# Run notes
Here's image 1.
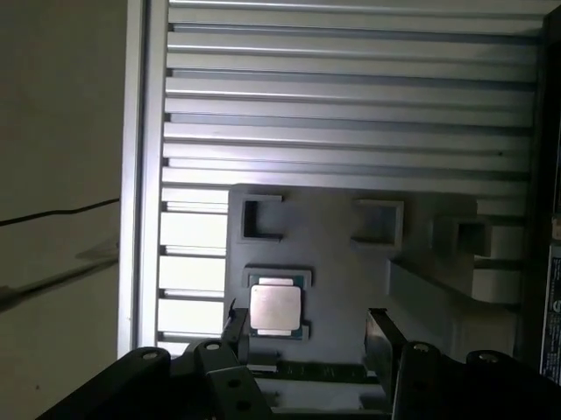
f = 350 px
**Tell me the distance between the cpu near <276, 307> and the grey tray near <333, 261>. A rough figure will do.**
approx 63 millimetres

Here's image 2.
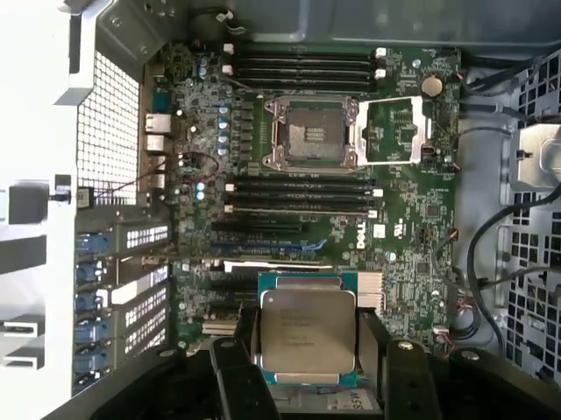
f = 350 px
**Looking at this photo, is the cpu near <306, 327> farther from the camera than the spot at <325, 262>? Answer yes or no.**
No.

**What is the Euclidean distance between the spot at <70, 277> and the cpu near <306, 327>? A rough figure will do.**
approx 146 millimetres

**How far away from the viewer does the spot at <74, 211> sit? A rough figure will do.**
Estimated at 204 millimetres.

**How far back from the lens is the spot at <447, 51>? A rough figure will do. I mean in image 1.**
Estimated at 301 millimetres.

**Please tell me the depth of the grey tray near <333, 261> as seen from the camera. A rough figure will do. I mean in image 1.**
304 millimetres from the camera.

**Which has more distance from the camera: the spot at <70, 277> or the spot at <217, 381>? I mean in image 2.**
The spot at <70, 277> is further.

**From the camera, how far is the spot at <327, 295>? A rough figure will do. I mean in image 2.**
I'd say 157 millimetres.

